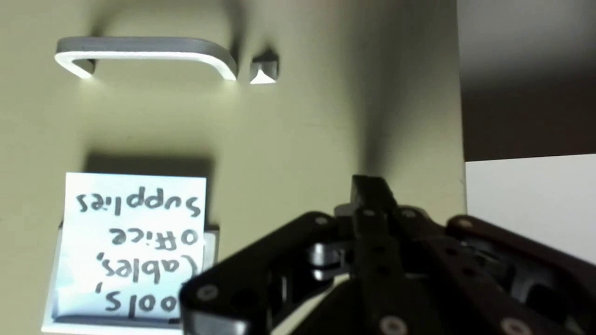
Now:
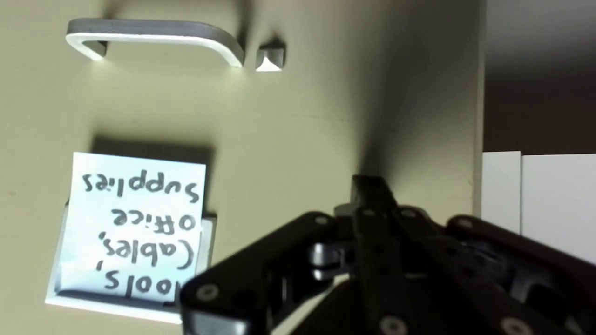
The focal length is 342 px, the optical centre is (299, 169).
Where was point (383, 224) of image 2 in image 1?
on the gripper
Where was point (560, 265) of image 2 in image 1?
on the gripper
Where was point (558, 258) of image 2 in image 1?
on the gripper
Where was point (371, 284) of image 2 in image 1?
on the gripper
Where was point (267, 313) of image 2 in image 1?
on the gripper
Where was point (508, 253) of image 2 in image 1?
on the gripper
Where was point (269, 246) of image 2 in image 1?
on the gripper
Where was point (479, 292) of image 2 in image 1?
on the gripper
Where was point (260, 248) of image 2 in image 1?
on the gripper
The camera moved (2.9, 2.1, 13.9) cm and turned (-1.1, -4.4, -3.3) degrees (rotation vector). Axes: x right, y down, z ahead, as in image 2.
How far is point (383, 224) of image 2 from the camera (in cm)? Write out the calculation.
In image 1: it moves with the camera, so can't triangulate
Depth: about 11.8 cm
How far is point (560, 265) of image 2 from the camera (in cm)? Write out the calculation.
In image 1: it moves with the camera, so can't triangulate
Depth: about 9.7 cm
